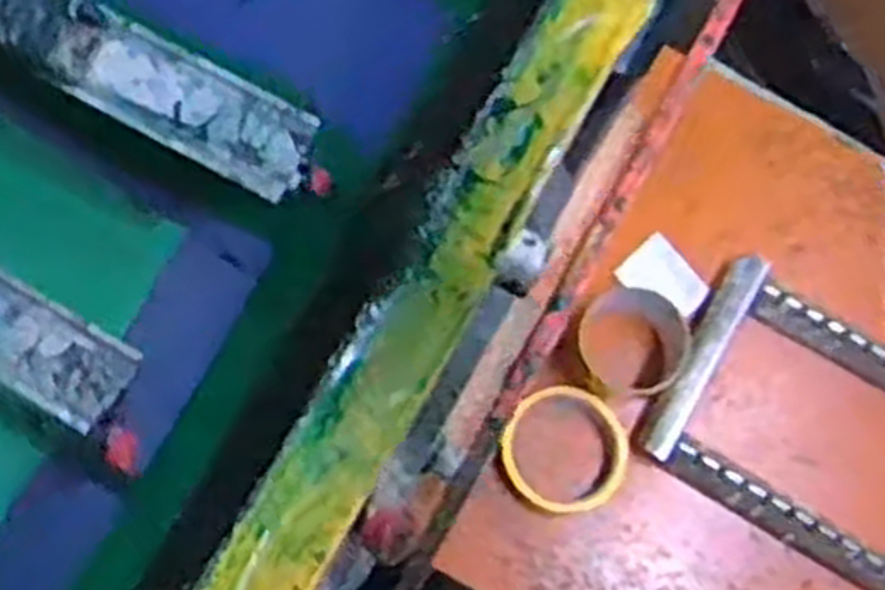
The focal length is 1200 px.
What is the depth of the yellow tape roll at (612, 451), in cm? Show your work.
Edge pixels: (499, 450), (629, 450)
Real size ≈ 9.8 cm
Size in pixels = 629 − 499 = 130 px
Depth = focal length × real size / size in pixels = 1200 × 9.8 / 130 = 90.5 cm
